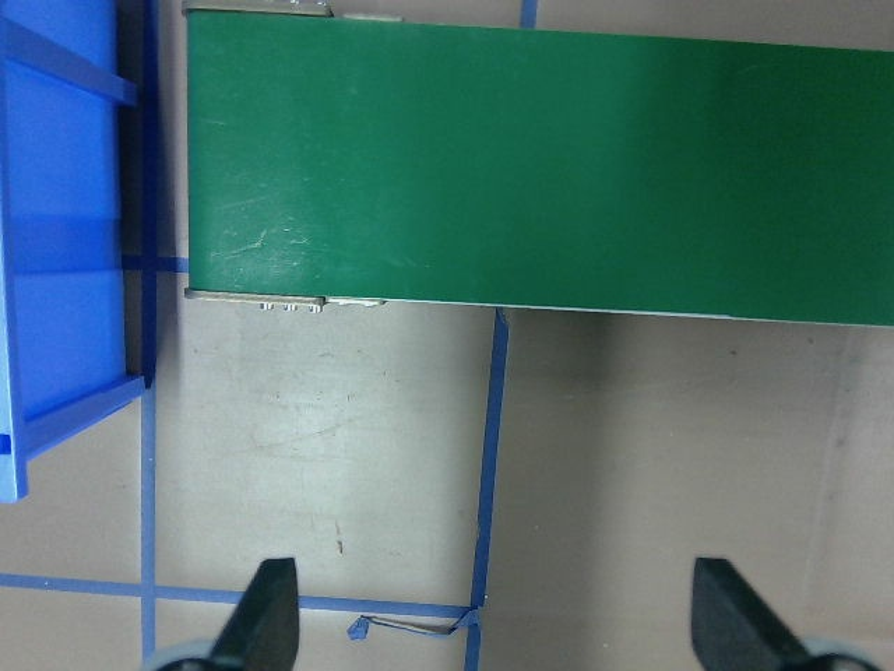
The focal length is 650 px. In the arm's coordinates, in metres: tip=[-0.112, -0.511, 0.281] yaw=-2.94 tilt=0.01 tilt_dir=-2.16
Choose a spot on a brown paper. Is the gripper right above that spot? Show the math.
Brown paper: pixel (627, 448)
Going straight down, the gripper lands at: (468, 377)
Offset right in the image ~ 0.112 m
Offset up in the image ~ -0.053 m
Image right, in the arm's axes = (cos(yaw), sin(yaw)) = (cos(-2.94), sin(-2.94)) = (-0.980, -0.200)
Image up, in the arm's axes = (-sin(yaw), cos(yaw)) = (0.200, -0.980)
Move = offset right * image right + offset up * image up = 0.112 * (-0.980, -0.200) + (-0.053) * (0.200, -0.980) = (-0.120, 0.030) m
Target = tip + move = (-0.112, -0.511) + (-0.120, 0.030) = (-0.232, -0.481) m
Length of the move = sqrt((-0.120)**2 + 0.030**2) = 0.124 m
Lined up (within 0.02 m)? 0.124 >= 0.02, so no
